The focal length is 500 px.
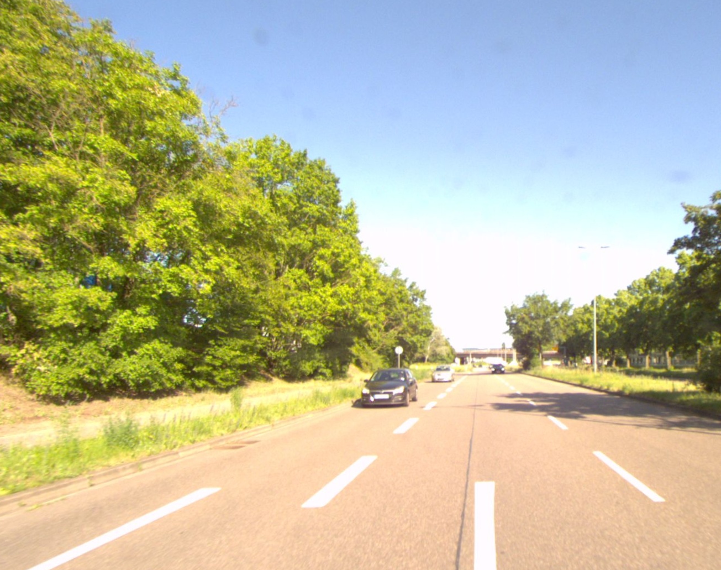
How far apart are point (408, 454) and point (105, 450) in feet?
16.1

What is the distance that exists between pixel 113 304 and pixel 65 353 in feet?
10.0

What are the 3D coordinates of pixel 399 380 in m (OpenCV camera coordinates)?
(1.64, 3.76, 19.76)

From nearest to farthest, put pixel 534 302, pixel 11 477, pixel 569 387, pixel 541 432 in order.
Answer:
pixel 11 477
pixel 541 432
pixel 569 387
pixel 534 302

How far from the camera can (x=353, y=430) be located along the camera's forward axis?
13.0 m

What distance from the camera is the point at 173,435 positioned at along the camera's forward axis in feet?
36.0

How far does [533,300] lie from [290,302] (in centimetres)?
4283

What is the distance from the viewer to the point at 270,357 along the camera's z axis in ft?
102

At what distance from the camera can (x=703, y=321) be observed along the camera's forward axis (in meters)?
44.2

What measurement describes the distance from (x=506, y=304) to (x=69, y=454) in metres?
58.5

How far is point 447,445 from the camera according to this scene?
383 inches

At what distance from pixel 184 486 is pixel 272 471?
129 centimetres

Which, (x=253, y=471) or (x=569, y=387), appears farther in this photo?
(x=569, y=387)

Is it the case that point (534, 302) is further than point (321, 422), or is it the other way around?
point (534, 302)

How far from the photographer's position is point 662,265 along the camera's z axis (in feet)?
217

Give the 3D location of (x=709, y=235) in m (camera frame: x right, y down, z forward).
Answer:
(10.16, -1.58, 13.23)

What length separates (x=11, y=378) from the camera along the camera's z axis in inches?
615

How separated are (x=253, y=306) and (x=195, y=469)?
14586mm

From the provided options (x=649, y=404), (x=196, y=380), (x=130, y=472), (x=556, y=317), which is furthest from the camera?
(x=556, y=317)

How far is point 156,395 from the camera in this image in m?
19.2

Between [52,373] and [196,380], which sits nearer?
[52,373]

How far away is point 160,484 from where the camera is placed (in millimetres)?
7979

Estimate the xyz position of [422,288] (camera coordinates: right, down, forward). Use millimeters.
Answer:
(7546, 444, 58601)
